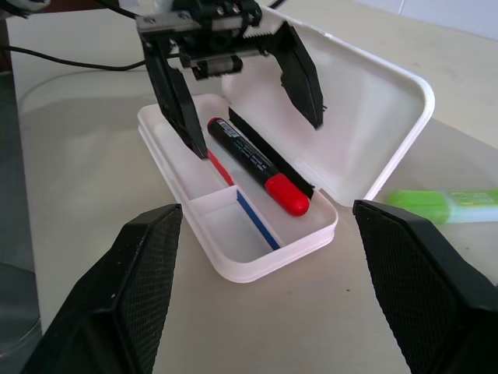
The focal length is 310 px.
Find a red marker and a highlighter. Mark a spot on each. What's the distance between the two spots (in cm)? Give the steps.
Red marker: at (257, 165), depth ≈ 25.4 cm
Highlighter: at (447, 205), depth ≈ 22.1 cm
Offset across the image ≈ 14.1 cm
Depth offset = 25.4 − 22.1 = 3.3 cm
Straight-line distance = √(offset across the image² + depth offset²) = √(14.1² + 3.3²) = 14.5 cm
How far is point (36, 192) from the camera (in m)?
0.24
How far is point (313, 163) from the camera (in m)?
0.25
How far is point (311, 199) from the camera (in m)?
0.23
